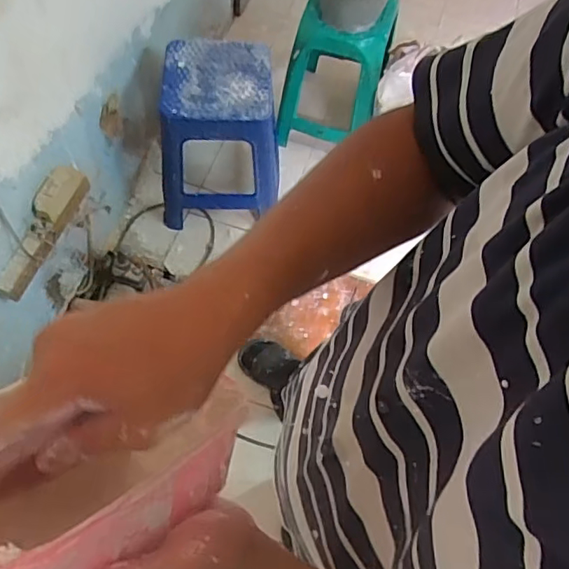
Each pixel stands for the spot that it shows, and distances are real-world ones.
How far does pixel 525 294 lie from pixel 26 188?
1.136 meters

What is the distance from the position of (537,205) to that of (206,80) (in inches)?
48.76

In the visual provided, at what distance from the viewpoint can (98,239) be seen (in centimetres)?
154.0

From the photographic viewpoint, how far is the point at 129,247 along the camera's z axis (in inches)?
63.03

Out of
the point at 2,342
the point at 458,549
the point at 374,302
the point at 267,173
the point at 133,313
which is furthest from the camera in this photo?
the point at 267,173

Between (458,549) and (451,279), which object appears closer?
(458,549)

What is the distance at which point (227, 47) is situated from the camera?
1366mm

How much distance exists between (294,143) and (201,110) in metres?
0.524

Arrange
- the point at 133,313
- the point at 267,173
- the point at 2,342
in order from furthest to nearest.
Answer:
the point at 267,173 → the point at 2,342 → the point at 133,313

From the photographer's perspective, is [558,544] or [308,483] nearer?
[558,544]

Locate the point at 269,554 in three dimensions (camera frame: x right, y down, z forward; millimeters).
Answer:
(-10, 171, 360)

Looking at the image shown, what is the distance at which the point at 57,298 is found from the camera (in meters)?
1.428

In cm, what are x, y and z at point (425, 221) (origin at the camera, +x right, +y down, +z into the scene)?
(10.3, -4.7, 40.2)

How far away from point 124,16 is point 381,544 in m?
1.520

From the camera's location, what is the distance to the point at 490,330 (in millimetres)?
248

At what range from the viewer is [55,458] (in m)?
0.297

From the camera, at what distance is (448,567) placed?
0.245 m

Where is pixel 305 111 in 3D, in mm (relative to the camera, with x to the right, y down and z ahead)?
(82, -689, 2140)

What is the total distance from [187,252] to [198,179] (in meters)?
0.260

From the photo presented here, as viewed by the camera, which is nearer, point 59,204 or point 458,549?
point 458,549

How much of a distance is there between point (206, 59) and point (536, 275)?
4.227 ft

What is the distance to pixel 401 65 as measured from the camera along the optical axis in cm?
151.8

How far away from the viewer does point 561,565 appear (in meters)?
0.199
